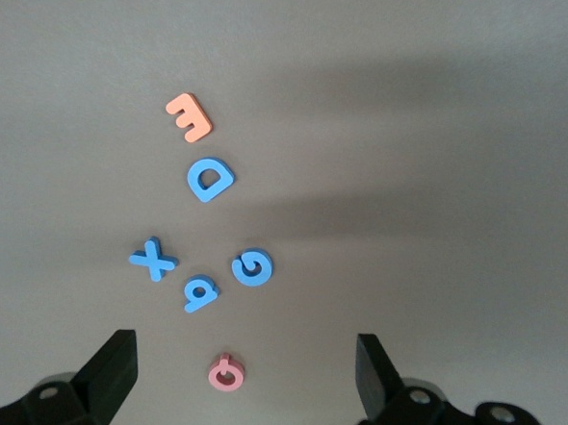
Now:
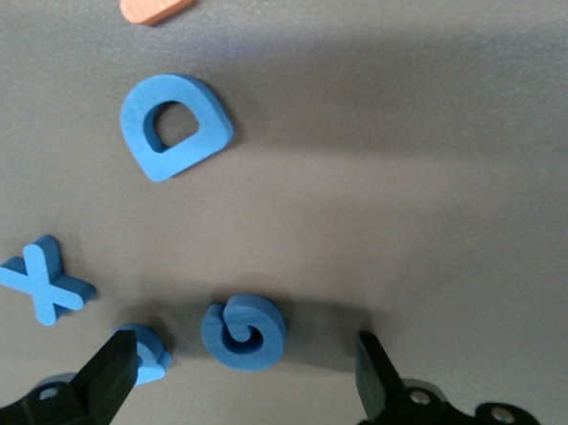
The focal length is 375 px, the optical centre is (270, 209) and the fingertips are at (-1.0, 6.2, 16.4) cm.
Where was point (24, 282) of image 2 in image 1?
[145, 260]
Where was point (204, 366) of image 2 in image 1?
[236, 289]
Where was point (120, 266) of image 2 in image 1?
[190, 245]
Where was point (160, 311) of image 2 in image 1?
[210, 264]
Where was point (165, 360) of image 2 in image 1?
[216, 289]
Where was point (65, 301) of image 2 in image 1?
[166, 266]
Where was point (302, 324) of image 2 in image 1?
[278, 256]
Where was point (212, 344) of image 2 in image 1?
[238, 274]
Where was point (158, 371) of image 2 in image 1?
[213, 295]
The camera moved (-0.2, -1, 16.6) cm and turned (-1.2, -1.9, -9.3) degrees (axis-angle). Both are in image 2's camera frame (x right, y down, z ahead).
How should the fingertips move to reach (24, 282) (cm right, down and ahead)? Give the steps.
Match in image 1: (145, 260)
Lens distortion: small
Without the rotation = (145, 260) rotated by (1.2, 1.9, 9.3) degrees = (153, 232)
Shift in x = 153 - 24 = 129 px
Pixels from centre = 153 - 270 = -117 px
Depth = (focal length * move right - pixels from centre * move ahead) / shift = (375 * (-0.2) - (-117) * 16.6) / 129 = (-75 - (-1942.2)) / 129 = 1867.2 / 129 = 14.5 cm
Right of the camera: about -9.7 cm
Down from the camera: about 2.8 cm
Offset = (right, down, depth) - fingertips = (-9.7, 2.8, 14.5) - (-1.0, 6.2, 16.4) = (-8.7, -3.4, -1.9) cm
Between the fingers? no
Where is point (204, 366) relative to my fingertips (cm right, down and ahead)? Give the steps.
Match in image 1: (236, 289)
Lens distortion: small
Without the rotation = (236, 289) rotated by (1.2, 1.9, 9.3) degrees = (237, 275)
Shift in y = 275 - 366 = -91 px
Pixels from centre = 275 - 209 = 66 px
Depth = (focal length * move down - pixels from centre * move ahead) / shift = (375 * (-1) - 66 * 16.6) / (-91) = (-375 - 1095.6) / (-91) = -1470.6 / (-91) = 16.2 cm
Right of the camera = (x - centre x) * depth / focal length = (204 - 270) * 16.2 / 375 = -2.9 cm
Down from the camera = (y - centre y) * depth / focal length = (366 - 209) * 16.2 / 375 = 6.8 cm
Offset = (right, down, depth) - fingertips = (-2.9, 6.8, 16.2) - (-1.0, 6.2, 16.4) = (-1.9, 0.6, -0.2) cm
Between the fingers? yes
